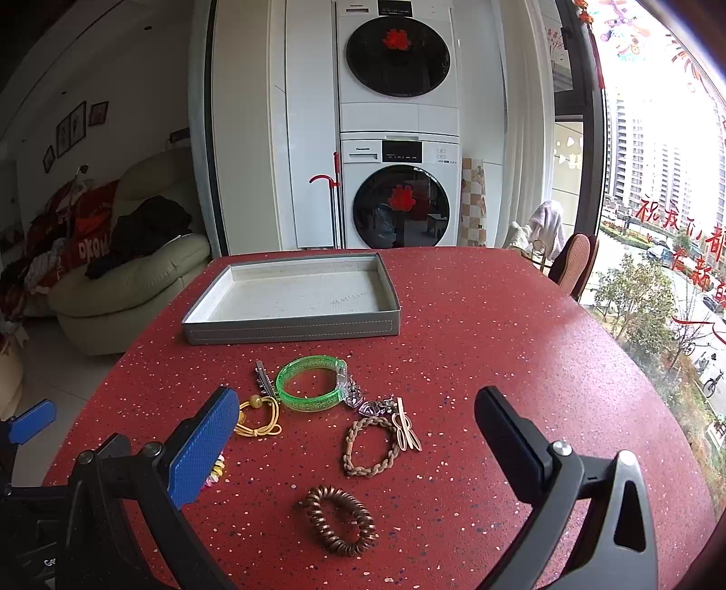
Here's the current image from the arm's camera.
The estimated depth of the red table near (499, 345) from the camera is 31.6 cm.
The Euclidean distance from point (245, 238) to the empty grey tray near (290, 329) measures 95.1 cm.
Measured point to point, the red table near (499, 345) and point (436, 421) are 14.8 cm apart.
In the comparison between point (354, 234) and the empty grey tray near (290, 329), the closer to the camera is the empty grey tray near (290, 329).
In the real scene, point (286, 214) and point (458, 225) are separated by 90.4 cm, point to point.
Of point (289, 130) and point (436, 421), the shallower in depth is point (436, 421).
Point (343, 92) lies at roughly 102.0 cm from the camera.
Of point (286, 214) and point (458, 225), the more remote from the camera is point (458, 225).
